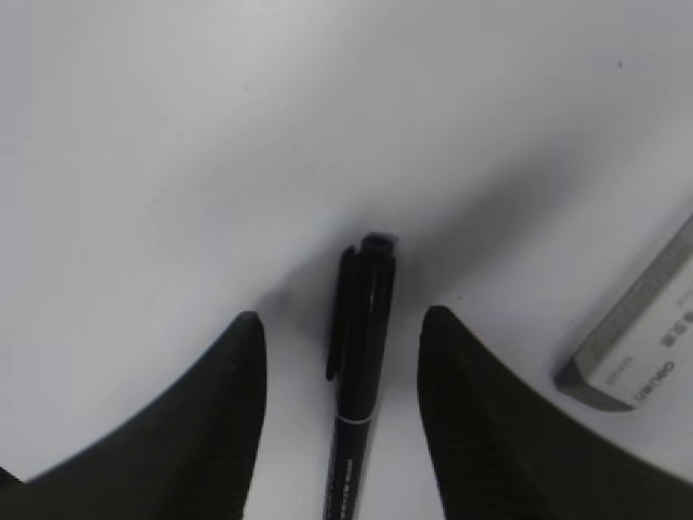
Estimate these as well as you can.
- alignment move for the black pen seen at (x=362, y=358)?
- Right by 5 millimeters, then down by 6 millimeters.
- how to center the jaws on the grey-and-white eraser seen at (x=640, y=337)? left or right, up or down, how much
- Right by 65 millimeters, then up by 5 millimeters.
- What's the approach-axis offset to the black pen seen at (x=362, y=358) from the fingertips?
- Roughly 6 millimeters.
